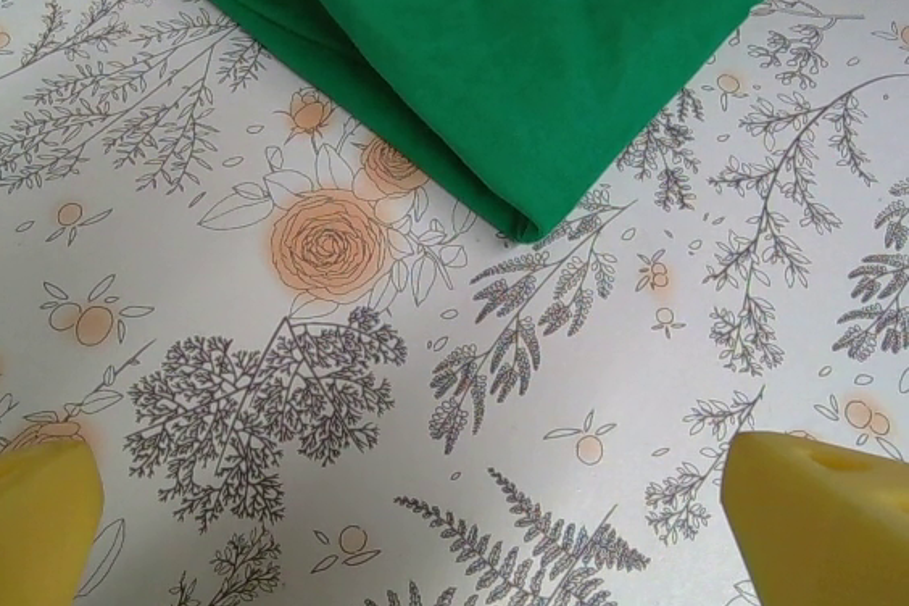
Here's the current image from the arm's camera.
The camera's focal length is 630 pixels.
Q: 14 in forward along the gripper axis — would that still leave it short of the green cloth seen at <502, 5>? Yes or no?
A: No
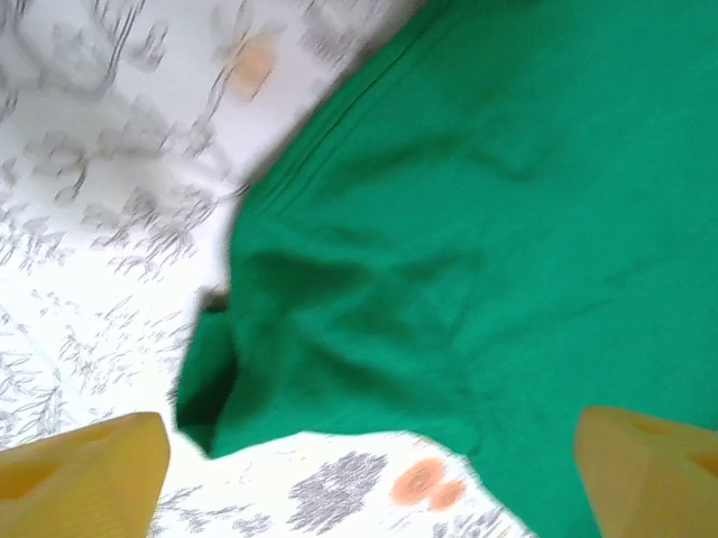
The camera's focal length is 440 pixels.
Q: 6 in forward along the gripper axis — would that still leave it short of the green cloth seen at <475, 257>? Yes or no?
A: No
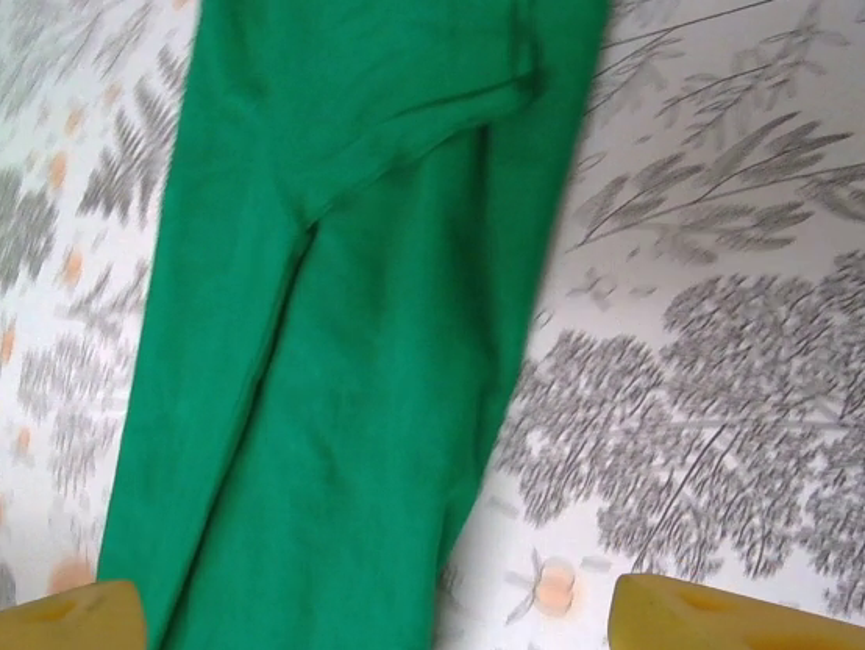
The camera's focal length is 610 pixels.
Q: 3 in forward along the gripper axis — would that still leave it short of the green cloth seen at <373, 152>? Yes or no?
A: Yes
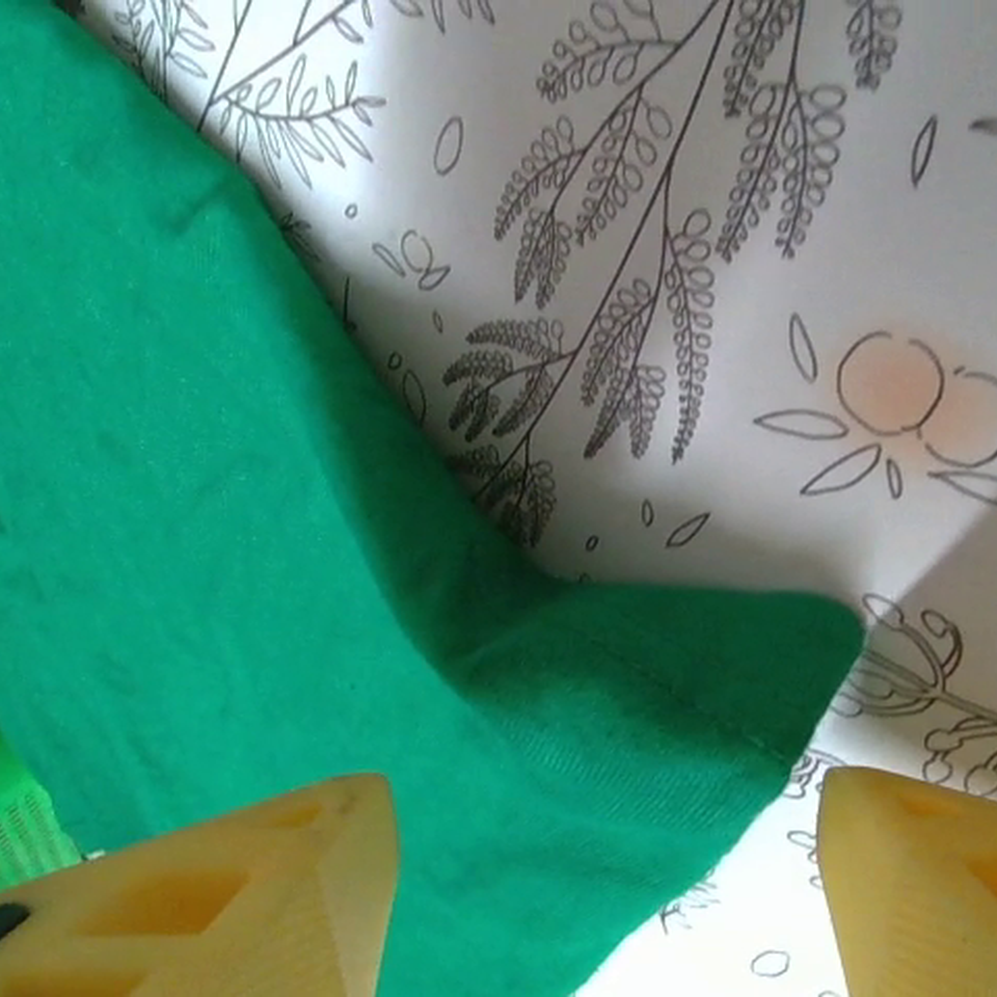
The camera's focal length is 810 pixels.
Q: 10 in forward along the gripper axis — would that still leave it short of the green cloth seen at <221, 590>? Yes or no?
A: No
